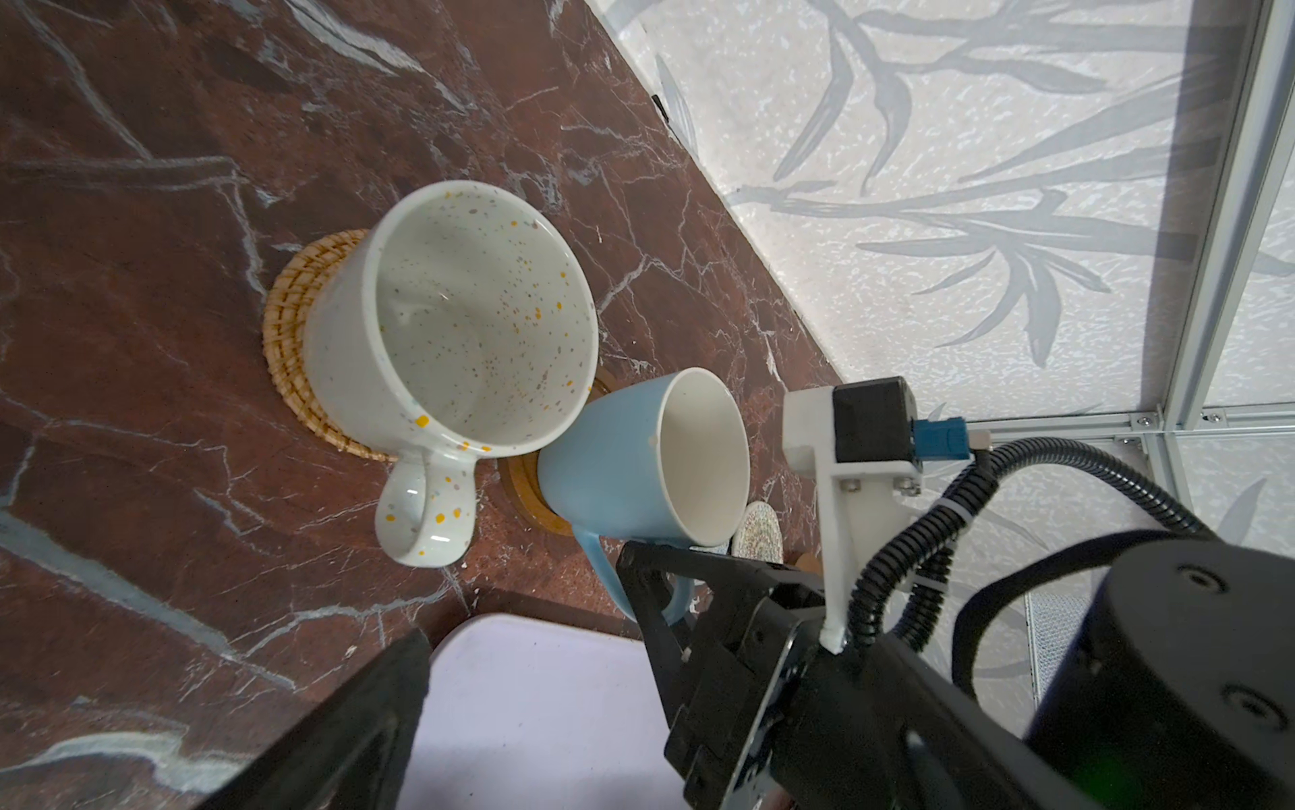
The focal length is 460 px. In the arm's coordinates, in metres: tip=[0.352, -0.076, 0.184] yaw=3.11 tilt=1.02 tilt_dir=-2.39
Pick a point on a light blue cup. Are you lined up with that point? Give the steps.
Light blue cup: at (645, 474)
Going straight down, the gripper lands at: (350, 574)
Offset right in the image ≈ 0.079 m
Offset up in the image ≈ 0.041 m
Image right, in the arm's axes = (cos(yaw), sin(yaw)) = (cos(3.11), sin(3.11)) = (-1.000, 0.032)
Image up, in the arm's axes = (-sin(yaw), cos(yaw)) = (-0.032, -1.000)
Move = offset right × image right + offset up × image up = 0.079 × (-1.000, 0.032) + 0.041 × (-0.032, -1.000) = (-0.080, -0.038) m
New position = tip + move = (0.352, -0.076) + (-0.080, -0.038) = (0.272, -0.114) m
Length of the move = √((-0.080)² + (-0.038)²) = 0.089 m
Lined up (within 0.02 m)? 0.089 ≥ 0.02, so no
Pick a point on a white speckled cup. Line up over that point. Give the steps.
White speckled cup: at (452, 325)
Going straight down, the gripper lands at: (350, 574)
Offset right in the image ≈ 0.029 m
Offset up in the image ≈ 0.113 m
Image right, in the arm's axes = (cos(yaw), sin(yaw)) = (cos(3.11), sin(3.11)) = (-1.000, 0.032)
Image up, in the arm's axes = (-sin(yaw), cos(yaw)) = (-0.032, -1.000)
Move = offset right × image right + offset up × image up = 0.029 × (-1.000, 0.032) + 0.113 × (-0.032, -1.000) = (-0.033, -0.112) m
New position = tip + move = (0.352, -0.076) + (-0.033, -0.112) = (0.319, -0.188) m
Length of the move = √((-0.033)² + (-0.112)²) = 0.117 m
Lined up before moving (within 0.02 m)? 0.117 ≥ 0.02, so no
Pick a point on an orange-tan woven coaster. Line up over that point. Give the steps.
Orange-tan woven coaster: at (294, 291)
Going straight down, the gripper lands at: (350, 574)
Offset right in the image ≈ -0.035 m
Offset up in the image ≈ 0.114 m
Image right, in the arm's axes = (cos(yaw), sin(yaw)) = (cos(3.11), sin(3.11)) = (-1.000, 0.032)
Image up, in the arm's axes = (-sin(yaw), cos(yaw)) = (-0.032, -1.000)
Move = offset right × image right + offset up × image up = -0.035 × (-1.000, 0.032) + 0.114 × (-0.032, -1.000) = (0.031, -0.115) m
New position = tip + move = (0.352, -0.076) + (0.031, -0.115) = (0.383, -0.191) m
Length of the move = √(0.031² + (-0.115)²) = 0.119 m
Lined up before moving (within 0.02 m)? 0.119 ≥ 0.02, so no
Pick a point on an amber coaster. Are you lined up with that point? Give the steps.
Amber coaster: at (519, 476)
Going straight down, the gripper lands at: (350, 574)
Offset right in the image ≈ 0.078 m
Offset up in the image ≈ 0.041 m
Image right, in the arm's axes = (cos(yaw), sin(yaw)) = (cos(3.11), sin(3.11)) = (-1.000, 0.032)
Image up, in the arm's axes = (-sin(yaw), cos(yaw)) = (-0.032, -1.000)
Move = offset right × image right + offset up × image up = 0.078 × (-1.000, 0.032) + 0.041 × (-0.032, -1.000) = (-0.079, -0.039) m
New position = tip + move = (0.352, -0.076) + (-0.079, -0.039) = (0.273, -0.115) m
Length of the move = √((-0.079)² + (-0.039)²) = 0.088 m
Lined up (within 0.02 m)? 0.088 ≥ 0.02, so no
